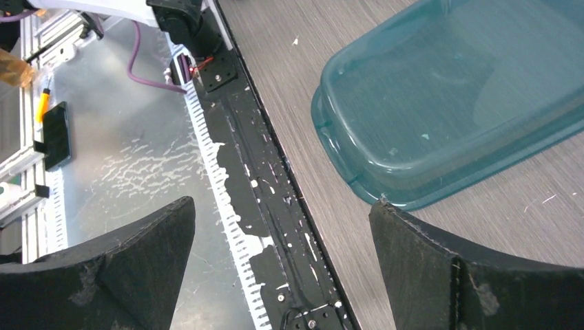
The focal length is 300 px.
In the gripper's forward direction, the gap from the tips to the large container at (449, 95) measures 19.3 centimeters.
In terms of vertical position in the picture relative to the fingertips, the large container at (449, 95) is further up.
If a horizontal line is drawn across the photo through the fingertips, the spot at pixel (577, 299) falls below it.
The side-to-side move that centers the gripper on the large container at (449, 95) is 18.4 centimeters to the right.
